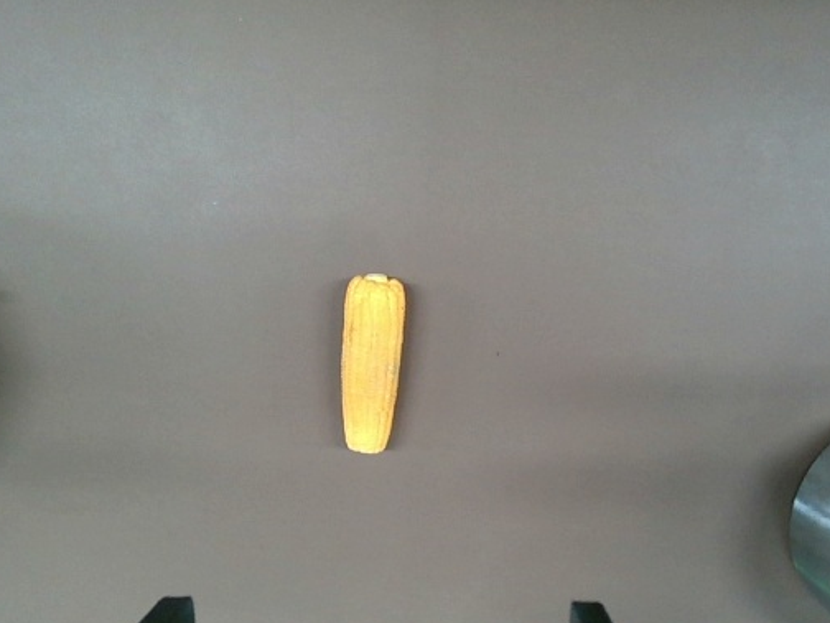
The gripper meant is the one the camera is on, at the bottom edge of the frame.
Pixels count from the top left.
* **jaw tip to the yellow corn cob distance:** 377 mm
